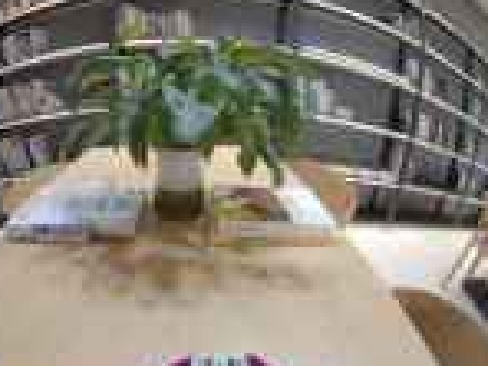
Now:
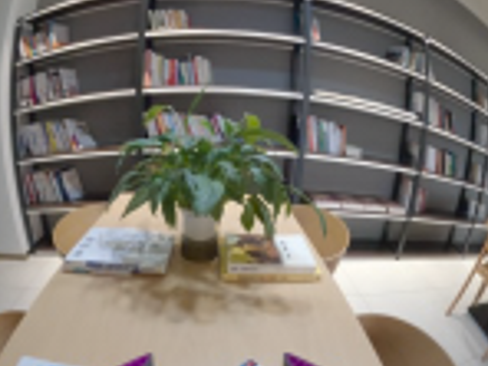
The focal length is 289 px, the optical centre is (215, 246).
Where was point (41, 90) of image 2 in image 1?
[9, 53]
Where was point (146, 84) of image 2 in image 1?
[121, 37]
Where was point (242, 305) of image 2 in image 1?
[242, 277]
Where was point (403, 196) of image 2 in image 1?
[394, 162]
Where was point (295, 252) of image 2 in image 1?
[305, 207]
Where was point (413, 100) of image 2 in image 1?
[406, 67]
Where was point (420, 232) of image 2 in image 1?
[409, 201]
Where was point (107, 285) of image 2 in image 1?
[56, 255]
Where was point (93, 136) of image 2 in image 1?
[62, 96]
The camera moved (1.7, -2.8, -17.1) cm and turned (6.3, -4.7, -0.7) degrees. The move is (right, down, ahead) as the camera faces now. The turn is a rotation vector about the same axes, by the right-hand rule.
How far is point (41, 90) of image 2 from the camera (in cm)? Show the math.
Match in image 1: (9, 53)
Lens distortion: too large to triangulate
Depth by eye ≈ 164.5 cm
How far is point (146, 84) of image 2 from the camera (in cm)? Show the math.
Match in image 1: (121, 37)
Lens distortion: too large to triangulate
Depth by eye ≈ 166.8 cm
